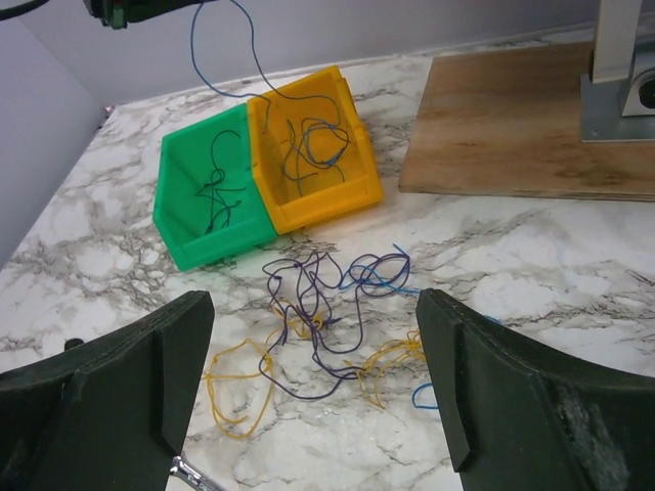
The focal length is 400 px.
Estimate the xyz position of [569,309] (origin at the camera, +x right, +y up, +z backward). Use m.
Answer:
(0.193, -0.050, -0.322)

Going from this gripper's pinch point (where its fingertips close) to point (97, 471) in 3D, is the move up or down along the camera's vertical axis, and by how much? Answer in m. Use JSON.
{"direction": "down", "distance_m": 0.024}

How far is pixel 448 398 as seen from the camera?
0.119 m

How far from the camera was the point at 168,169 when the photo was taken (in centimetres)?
48.0

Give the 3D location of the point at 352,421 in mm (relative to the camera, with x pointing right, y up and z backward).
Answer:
(18, -144, -330)

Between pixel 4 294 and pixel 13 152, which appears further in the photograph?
pixel 13 152

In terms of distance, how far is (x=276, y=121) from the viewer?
0.509 m

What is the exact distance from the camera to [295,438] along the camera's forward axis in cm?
33.8

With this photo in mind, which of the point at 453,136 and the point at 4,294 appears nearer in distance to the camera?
the point at 453,136

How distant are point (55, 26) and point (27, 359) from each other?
57.3 cm

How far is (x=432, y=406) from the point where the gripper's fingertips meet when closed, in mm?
216

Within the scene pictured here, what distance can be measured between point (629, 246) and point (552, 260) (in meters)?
0.061

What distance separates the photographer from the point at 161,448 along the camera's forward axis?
0.346 ft

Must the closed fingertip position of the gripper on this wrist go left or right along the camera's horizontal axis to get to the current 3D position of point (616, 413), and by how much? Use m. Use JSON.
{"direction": "right", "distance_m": 0.041}

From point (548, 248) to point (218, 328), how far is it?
1.083 ft

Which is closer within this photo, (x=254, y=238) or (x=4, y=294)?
(x=254, y=238)

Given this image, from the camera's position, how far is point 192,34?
650 mm

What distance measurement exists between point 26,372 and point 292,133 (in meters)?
0.482

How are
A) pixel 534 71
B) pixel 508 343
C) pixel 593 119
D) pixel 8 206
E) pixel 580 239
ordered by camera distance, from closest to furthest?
1. pixel 508 343
2. pixel 580 239
3. pixel 593 119
4. pixel 534 71
5. pixel 8 206

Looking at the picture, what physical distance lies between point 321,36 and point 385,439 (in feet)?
1.814

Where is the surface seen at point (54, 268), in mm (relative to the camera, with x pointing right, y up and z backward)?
(-398, -30, -574)

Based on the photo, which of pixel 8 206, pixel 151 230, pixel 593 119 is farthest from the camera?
pixel 8 206

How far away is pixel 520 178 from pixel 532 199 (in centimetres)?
2.4

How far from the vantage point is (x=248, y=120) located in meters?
0.471

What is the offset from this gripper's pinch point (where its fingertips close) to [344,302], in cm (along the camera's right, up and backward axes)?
(2.0, -3.4, -24.4)

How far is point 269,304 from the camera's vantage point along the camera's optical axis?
41.9 centimetres

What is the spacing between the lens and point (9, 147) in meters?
0.680
